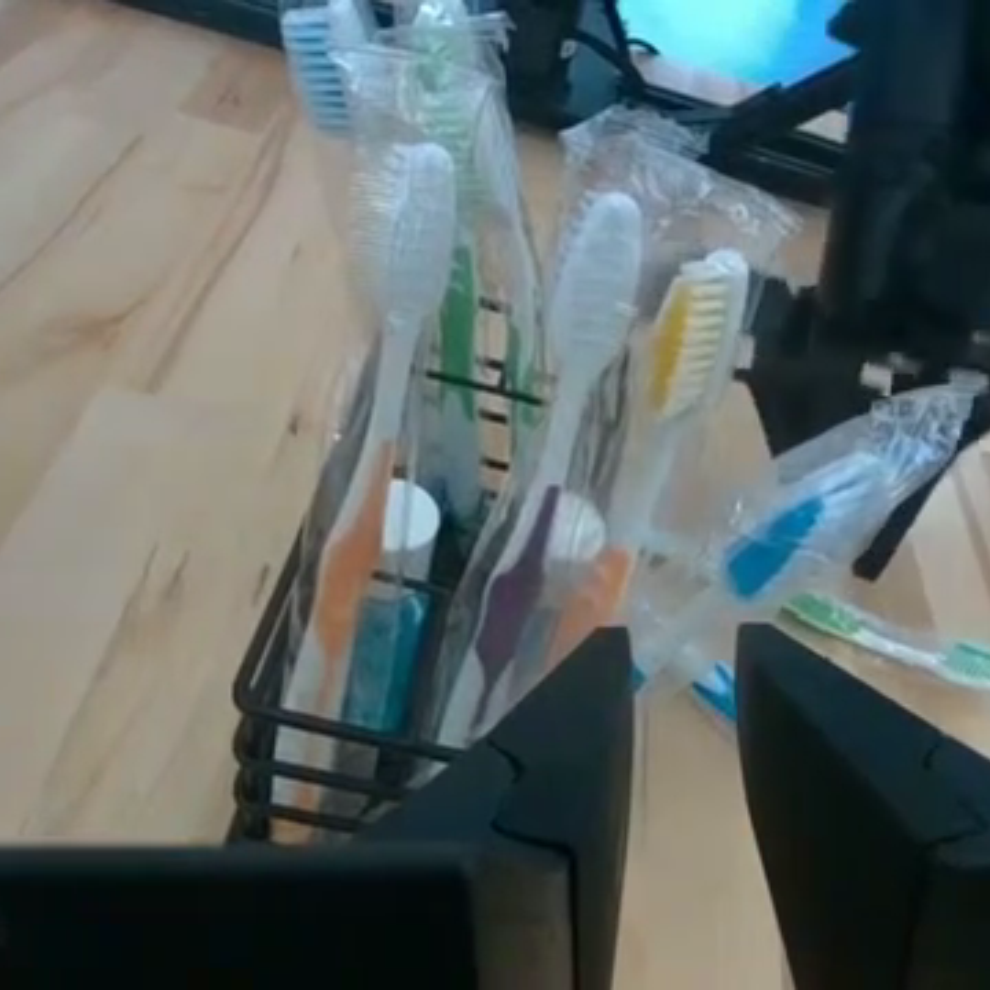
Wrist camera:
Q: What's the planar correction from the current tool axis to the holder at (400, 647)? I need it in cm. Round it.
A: left: 6, down: 5
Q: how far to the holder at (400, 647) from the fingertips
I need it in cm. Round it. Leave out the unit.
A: 12
